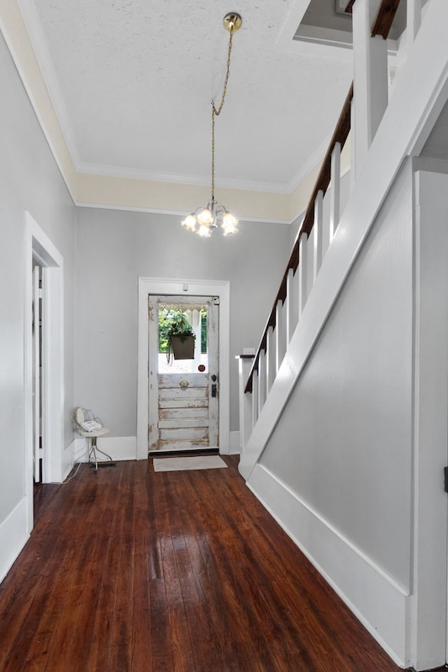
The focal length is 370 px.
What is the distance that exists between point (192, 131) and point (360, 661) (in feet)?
14.0

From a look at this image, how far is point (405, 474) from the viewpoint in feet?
4.88

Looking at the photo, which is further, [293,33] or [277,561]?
[293,33]

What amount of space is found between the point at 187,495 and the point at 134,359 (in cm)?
191

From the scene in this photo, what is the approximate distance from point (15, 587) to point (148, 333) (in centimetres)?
309

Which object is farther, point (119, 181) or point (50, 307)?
point (119, 181)

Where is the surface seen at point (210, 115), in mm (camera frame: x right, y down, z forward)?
(-135, -2076, 3684)

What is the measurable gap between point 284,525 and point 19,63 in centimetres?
355

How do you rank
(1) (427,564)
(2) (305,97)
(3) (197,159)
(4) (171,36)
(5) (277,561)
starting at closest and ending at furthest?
(1) (427,564)
(5) (277,561)
(4) (171,36)
(2) (305,97)
(3) (197,159)

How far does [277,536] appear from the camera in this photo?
254cm

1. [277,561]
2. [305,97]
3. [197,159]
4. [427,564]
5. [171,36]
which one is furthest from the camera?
[197,159]

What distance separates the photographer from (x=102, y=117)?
3656mm

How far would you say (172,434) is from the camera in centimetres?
470

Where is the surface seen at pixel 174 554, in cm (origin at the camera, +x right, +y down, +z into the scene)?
(-32, 140, 227)

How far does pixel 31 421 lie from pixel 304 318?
2.05 m

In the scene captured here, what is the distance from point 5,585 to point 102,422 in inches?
102

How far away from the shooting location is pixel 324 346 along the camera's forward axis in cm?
224

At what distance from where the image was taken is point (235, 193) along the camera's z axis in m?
5.03

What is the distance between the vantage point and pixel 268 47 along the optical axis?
2.91 metres

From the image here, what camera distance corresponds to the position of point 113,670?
4.51 ft

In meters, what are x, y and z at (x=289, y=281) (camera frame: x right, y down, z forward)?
(0.50, -0.41, 2.94)

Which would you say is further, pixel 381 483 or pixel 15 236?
pixel 15 236

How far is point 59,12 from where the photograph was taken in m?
2.57
